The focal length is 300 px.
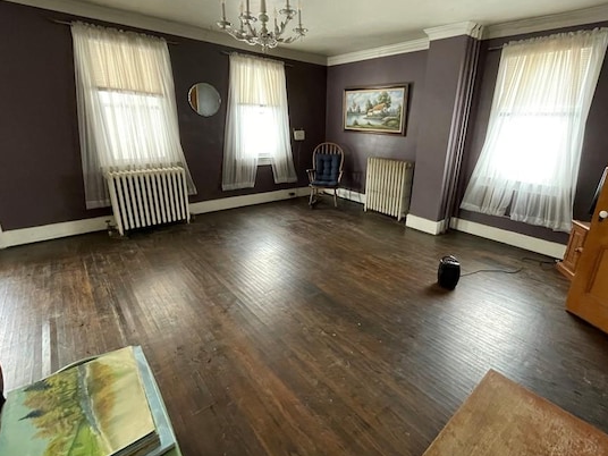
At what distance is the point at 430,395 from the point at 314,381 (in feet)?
2.16

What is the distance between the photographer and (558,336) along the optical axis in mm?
2069

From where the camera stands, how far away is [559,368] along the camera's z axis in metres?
1.81

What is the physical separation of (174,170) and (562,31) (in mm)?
4673

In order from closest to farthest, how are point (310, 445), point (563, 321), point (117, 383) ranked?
1. point (117, 383)
2. point (310, 445)
3. point (563, 321)

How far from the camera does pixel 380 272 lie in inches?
118

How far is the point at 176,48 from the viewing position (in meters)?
3.94

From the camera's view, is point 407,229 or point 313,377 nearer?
point 313,377

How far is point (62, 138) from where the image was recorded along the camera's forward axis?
3.55m

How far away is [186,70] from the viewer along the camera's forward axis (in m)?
4.09

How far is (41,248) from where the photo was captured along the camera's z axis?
3.55m

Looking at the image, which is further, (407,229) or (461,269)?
(407,229)

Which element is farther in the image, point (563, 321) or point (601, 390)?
point (563, 321)

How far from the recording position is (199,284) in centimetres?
283

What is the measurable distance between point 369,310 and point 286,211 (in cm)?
282

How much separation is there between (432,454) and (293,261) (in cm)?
244

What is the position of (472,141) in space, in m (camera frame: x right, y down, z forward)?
(2.20, -1.13, 3.69)

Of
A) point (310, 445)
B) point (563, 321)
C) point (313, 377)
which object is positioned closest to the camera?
point (310, 445)

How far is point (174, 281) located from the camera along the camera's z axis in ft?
9.42

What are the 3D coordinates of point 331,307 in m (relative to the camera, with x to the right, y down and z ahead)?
(0.24, 0.64, 2.46)

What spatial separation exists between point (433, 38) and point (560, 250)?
2.87 metres

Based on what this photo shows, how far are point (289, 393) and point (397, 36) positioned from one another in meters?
4.30

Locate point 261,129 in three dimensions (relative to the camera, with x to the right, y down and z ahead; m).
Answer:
(-0.67, -1.60, 4.90)
